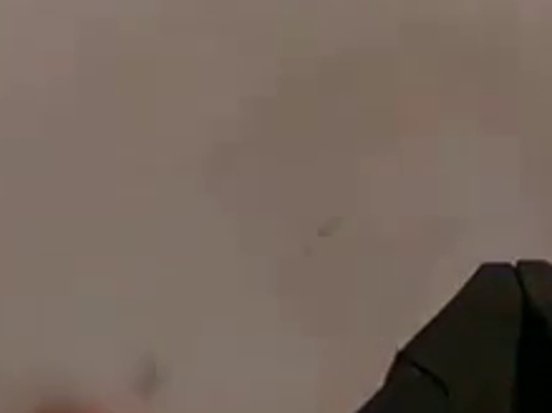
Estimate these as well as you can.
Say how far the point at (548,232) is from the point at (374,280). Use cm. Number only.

4.0

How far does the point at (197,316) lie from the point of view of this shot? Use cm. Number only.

18.3

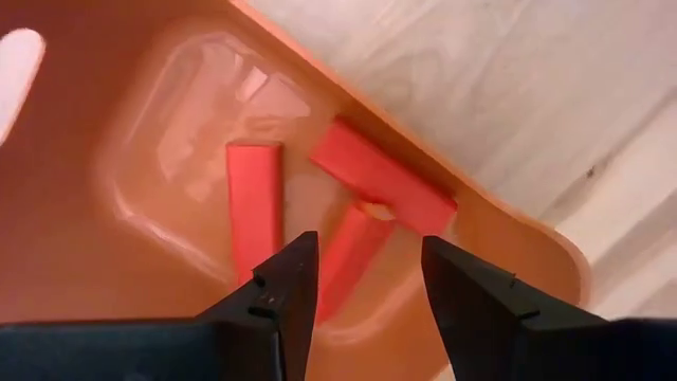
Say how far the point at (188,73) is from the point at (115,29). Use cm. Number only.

3.2

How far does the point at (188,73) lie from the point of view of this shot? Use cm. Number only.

15.9

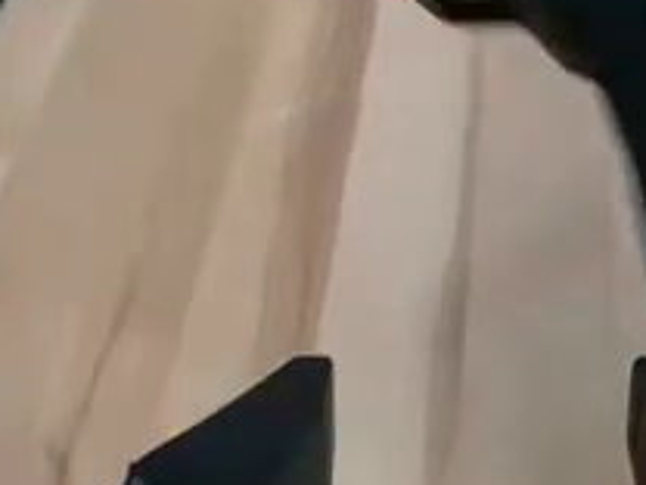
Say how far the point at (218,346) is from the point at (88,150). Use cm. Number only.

11.8

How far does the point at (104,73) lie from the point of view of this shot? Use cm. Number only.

43.3

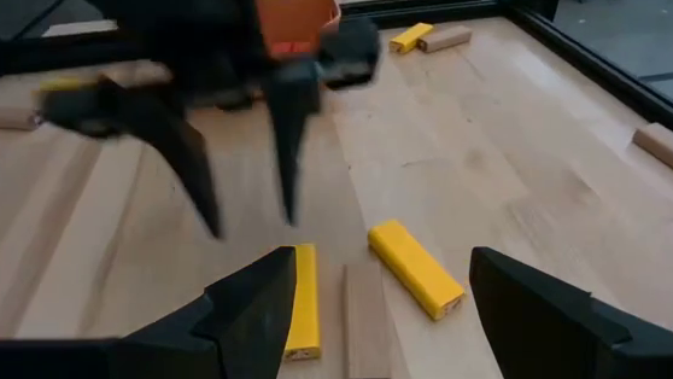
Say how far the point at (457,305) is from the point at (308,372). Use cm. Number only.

9.9

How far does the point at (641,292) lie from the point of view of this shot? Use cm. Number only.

23.5

